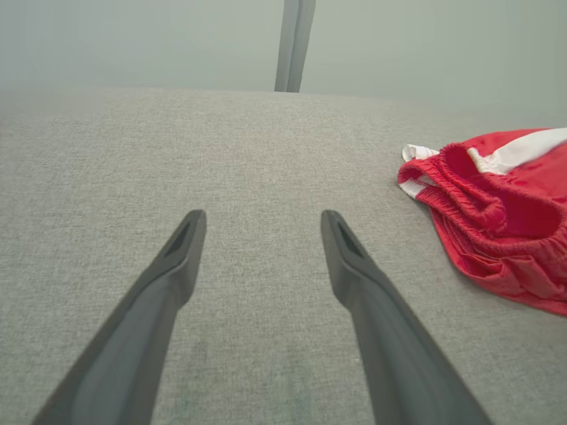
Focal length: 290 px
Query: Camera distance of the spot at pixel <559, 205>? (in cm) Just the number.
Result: 18.1
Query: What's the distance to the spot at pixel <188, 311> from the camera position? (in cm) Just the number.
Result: 15.7
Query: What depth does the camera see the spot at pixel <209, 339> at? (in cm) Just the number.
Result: 15.0
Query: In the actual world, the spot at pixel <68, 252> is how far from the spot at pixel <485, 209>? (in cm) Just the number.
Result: 27.7
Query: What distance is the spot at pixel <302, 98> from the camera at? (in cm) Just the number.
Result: 40.9
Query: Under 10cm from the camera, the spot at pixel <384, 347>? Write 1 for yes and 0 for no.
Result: 1
